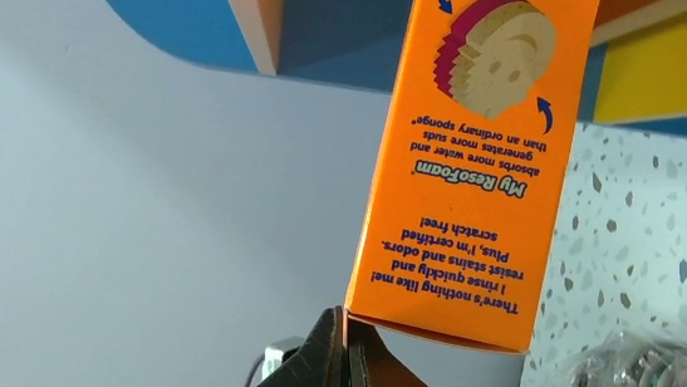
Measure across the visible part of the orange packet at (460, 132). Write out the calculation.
Real size ≈ 4.2 cm
Edge pixels: (388, 118), (568, 155)
Size in the image = √((568 − 388)² + (155 − 118)²) = 184 px
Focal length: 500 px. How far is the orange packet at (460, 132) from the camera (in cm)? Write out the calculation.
Depth = focal length × real size ÷ size in the image = 500 × 4.2 ÷ 184 = 11.4 cm
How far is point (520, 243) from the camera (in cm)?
11.1
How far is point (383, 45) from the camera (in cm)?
36.1
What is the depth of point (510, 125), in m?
0.112
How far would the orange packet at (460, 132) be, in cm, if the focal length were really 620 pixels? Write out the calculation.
Depth = focal length × real size ÷ size in the image = 620 × 4.2 ÷ 184 = 14.2 cm
